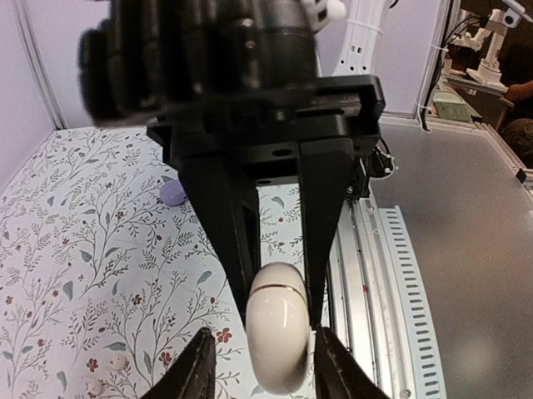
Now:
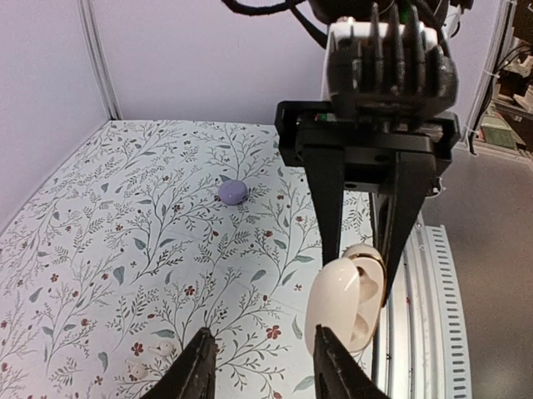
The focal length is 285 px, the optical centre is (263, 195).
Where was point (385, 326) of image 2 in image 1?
[342, 318]
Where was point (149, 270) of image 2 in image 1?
[96, 282]
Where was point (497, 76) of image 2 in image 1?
[446, 49]
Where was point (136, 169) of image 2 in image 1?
[80, 178]
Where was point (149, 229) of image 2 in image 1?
[94, 240]
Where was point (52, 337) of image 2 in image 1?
[12, 362]
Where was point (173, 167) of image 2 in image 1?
[116, 173]
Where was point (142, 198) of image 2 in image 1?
[87, 208]
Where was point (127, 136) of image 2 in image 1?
[71, 146]
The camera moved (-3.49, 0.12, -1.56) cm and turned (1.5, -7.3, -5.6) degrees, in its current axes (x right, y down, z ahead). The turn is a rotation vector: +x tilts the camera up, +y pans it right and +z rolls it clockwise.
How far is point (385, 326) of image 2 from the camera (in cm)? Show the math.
Same point in image 1: (342, 318)
Lens distortion: too large to triangulate
Depth ≈ 30.4 cm
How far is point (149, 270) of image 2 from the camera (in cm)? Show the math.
Same point in image 1: (96, 282)
Lens distortion: too large to triangulate
Depth ≈ 37.5 cm
